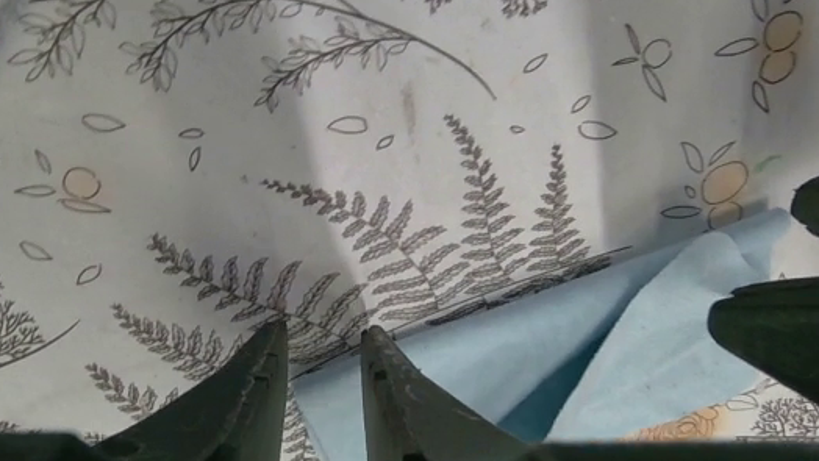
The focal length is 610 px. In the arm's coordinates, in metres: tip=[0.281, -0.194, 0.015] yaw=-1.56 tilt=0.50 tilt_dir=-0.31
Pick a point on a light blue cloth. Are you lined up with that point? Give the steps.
Light blue cloth: at (621, 335)
Where the gripper would land: (319, 329)
Error right in the image ≈ 0.077 m
Error up in the image ≈ -0.003 m
Image right, in the arm's axes = (cos(yaw), sin(yaw)) = (cos(-1.56), sin(-1.56)) = (0.011, -1.000)
Image up, in the arm's axes = (-sin(yaw), cos(yaw)) = (1.000, 0.011)
Move = error right * image right + error up * image up = 0.077 * (0.011, -1.000) + (-0.003) * (1.000, 0.011) = (-0.002, -0.077) m
Target = tip + move = (0.281, -0.194) + (-0.002, -0.077) = (0.279, -0.271) m
Distance to move = sqrt((-0.002)^2 + (-0.077)^2) = 0.077 m
Lined up (within 0.02 m)? 0.077 >= 0.02, so no
